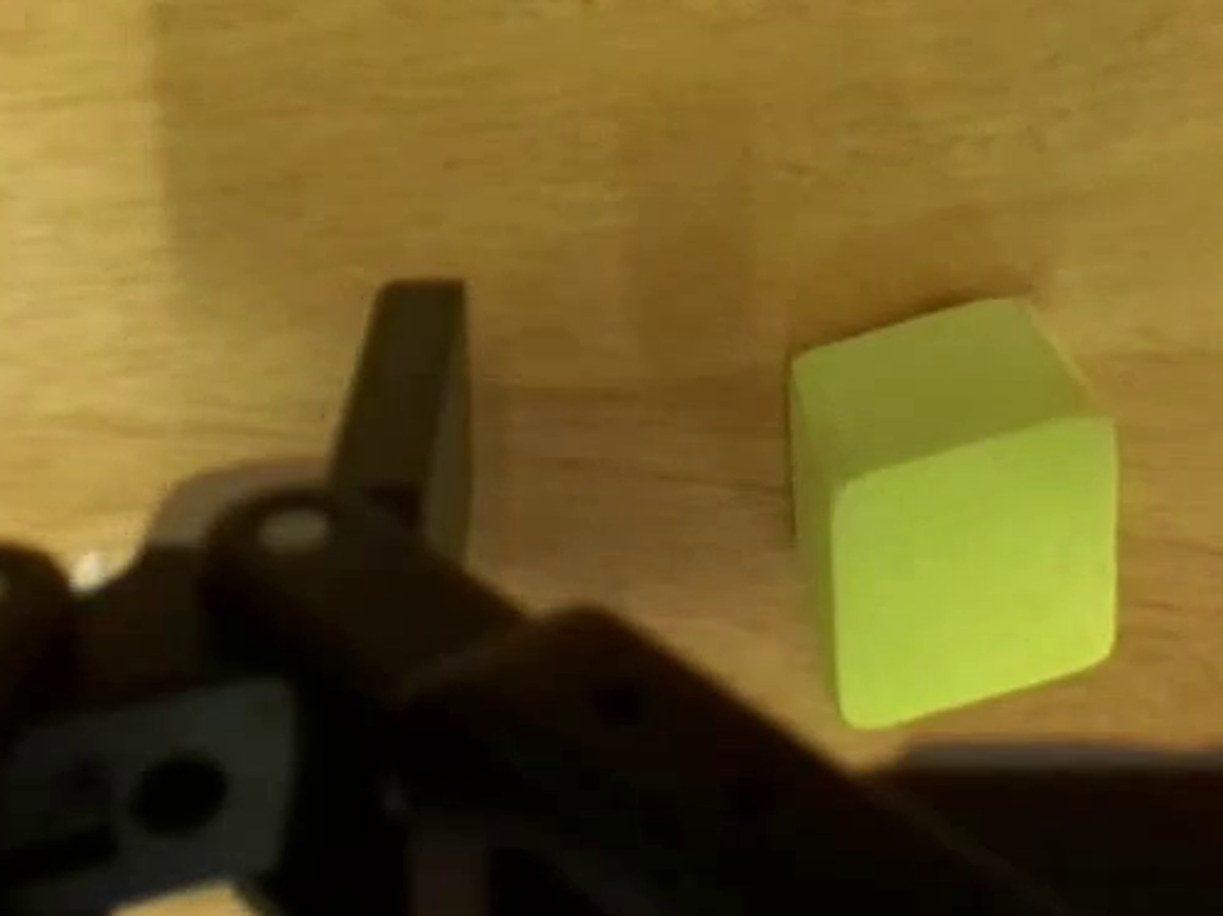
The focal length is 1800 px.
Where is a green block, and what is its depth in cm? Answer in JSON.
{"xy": [949, 426], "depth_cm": 18.5}
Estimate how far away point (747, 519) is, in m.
0.212
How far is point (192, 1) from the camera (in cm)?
18.7
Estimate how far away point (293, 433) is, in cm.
20.3
